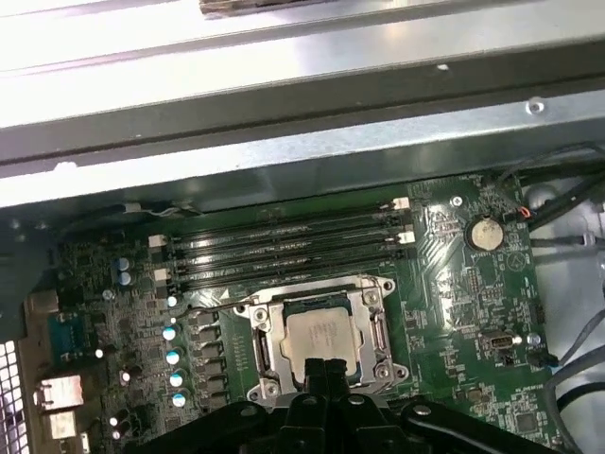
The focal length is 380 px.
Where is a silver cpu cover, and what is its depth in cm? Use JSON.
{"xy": [328, 319], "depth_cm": 22.9}
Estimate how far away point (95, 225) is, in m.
0.216
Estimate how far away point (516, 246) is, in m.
0.239
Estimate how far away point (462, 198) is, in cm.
24.0
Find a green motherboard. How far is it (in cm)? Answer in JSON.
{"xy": [152, 293], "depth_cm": 23.7}
